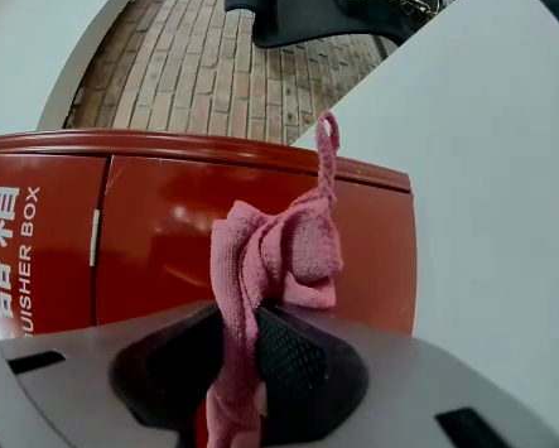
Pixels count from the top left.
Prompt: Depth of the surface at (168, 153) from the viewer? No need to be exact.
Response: About 4 in

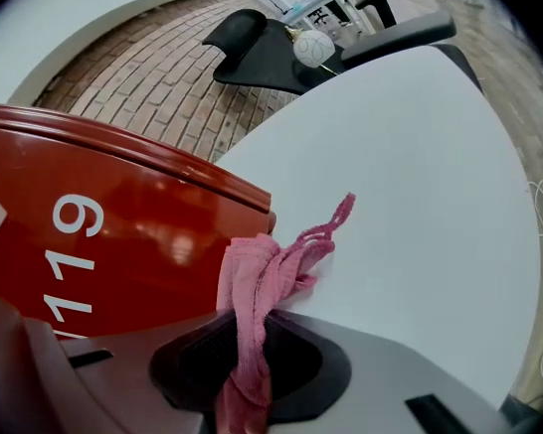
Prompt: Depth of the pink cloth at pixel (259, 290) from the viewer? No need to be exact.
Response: About 4 in

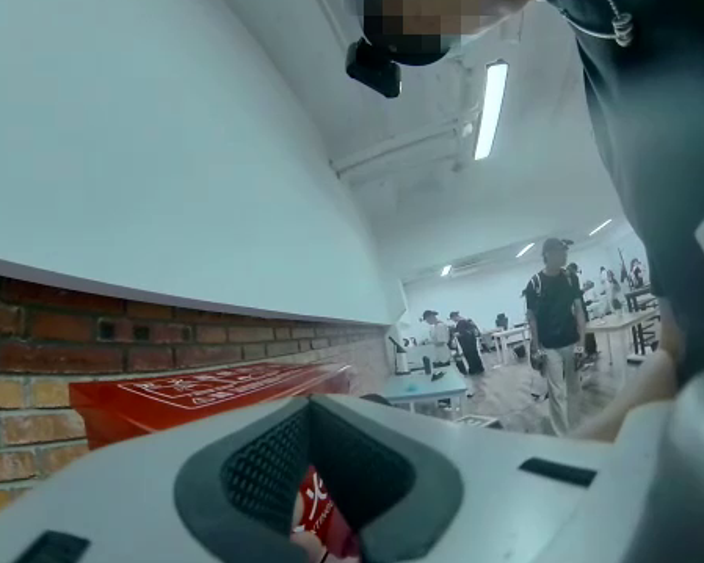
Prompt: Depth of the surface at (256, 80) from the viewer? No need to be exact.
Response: About 35 in

